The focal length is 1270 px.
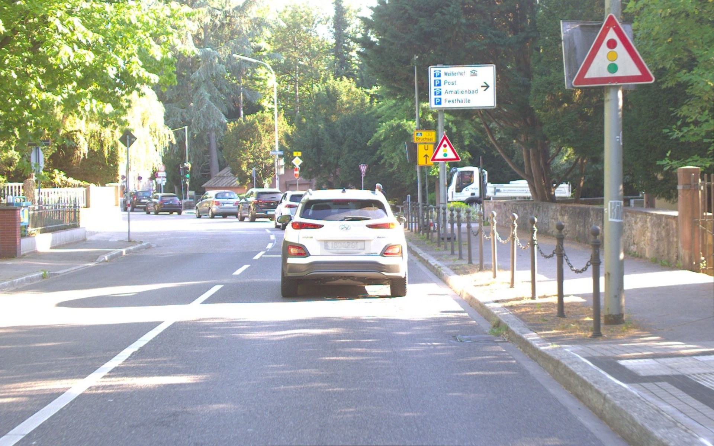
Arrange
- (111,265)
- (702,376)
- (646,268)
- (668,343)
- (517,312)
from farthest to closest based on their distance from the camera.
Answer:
(111,265)
(646,268)
(517,312)
(668,343)
(702,376)

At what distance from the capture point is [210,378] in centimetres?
1040

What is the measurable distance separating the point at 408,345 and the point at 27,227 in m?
19.7

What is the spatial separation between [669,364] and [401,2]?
37.3 meters

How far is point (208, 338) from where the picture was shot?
12.9m

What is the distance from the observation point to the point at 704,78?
25.9m

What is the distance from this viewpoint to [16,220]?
30.4 meters

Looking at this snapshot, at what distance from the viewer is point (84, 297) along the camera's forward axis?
18597 millimetres

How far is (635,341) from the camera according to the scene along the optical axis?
11.9 m

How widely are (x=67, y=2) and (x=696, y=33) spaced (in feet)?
50.1

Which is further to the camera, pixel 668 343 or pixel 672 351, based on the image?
pixel 668 343

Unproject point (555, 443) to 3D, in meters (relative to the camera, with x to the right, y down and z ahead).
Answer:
(1.22, 1.35, 7.71)

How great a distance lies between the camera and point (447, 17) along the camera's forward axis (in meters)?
40.0

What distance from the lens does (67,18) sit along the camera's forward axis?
99.6 ft

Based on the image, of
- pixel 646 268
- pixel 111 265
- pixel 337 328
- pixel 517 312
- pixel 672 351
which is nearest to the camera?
pixel 672 351

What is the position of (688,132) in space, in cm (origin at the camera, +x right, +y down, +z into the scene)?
(825, -211, 3152)

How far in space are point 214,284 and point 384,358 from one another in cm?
928

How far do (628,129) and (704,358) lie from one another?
87.6ft

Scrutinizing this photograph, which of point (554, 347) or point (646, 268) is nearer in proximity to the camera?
point (554, 347)

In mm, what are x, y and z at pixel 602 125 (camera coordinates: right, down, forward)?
(6880, -2568, 35417)

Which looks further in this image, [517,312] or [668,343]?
[517,312]

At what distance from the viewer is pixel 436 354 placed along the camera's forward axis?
11.9 metres

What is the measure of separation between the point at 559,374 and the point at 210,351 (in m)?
3.32
